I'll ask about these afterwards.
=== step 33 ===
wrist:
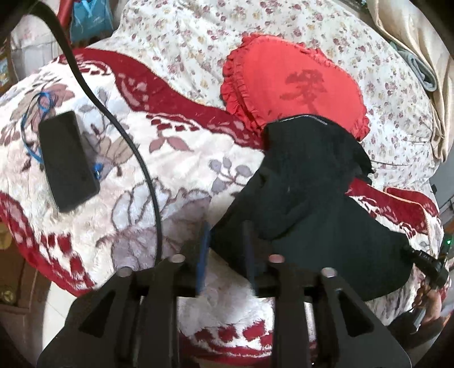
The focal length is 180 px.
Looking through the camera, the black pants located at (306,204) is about 23 centimeters away.
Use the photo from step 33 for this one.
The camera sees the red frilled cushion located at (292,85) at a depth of 32 centimeters.
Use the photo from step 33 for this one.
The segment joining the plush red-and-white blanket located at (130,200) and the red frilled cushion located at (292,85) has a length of 38 centimeters.
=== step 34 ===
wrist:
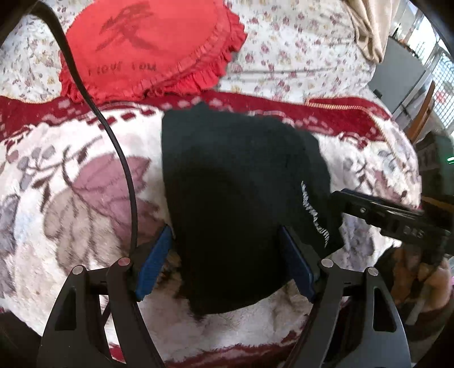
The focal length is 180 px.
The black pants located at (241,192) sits 14 centimeters from the camera.
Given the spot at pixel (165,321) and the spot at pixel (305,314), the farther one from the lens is the spot at pixel (305,314).
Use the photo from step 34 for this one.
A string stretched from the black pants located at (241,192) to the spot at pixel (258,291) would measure 8 centimeters.
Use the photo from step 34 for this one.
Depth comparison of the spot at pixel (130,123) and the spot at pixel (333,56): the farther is the spot at pixel (333,56).
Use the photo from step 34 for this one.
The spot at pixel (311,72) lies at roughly 43 centimeters from the camera.
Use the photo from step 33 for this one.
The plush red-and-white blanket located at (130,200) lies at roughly 20 centimeters from the camera.
